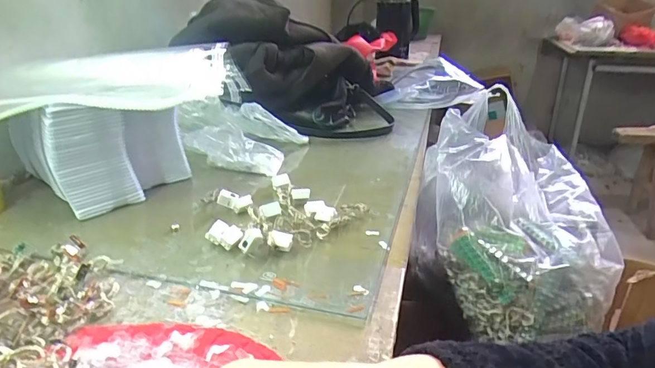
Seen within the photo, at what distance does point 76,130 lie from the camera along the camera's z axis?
57.4 cm

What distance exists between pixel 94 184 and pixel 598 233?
73.8cm

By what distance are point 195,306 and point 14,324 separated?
156mm

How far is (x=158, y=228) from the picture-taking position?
581 millimetres

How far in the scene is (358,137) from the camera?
35.13 inches

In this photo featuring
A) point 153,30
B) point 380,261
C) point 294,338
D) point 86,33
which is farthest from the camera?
point 153,30

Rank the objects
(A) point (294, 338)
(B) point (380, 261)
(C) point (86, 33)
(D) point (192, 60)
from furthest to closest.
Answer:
(C) point (86, 33) > (D) point (192, 60) > (B) point (380, 261) > (A) point (294, 338)

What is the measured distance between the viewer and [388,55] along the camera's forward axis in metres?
1.47

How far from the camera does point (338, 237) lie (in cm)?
55.2

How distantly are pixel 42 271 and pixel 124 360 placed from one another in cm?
20.2

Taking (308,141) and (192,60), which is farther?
(308,141)

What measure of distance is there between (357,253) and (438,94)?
2.163 feet

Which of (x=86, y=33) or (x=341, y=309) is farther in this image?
(x=86, y=33)

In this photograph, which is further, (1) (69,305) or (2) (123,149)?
(2) (123,149)

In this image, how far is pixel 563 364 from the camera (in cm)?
26.2

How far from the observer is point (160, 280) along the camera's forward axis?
1.557 feet

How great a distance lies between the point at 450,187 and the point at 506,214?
0.09 metres

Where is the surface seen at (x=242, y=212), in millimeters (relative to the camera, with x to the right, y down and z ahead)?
(-117, 40, 604)

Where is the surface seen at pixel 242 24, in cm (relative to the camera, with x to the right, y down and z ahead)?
(-19.3, -36.3, 99.6)

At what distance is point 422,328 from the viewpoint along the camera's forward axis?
672 mm

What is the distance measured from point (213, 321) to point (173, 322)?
0.119 ft

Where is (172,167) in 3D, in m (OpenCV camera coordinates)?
(-0.249, -0.026, 0.701)

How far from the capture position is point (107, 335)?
0.39 m
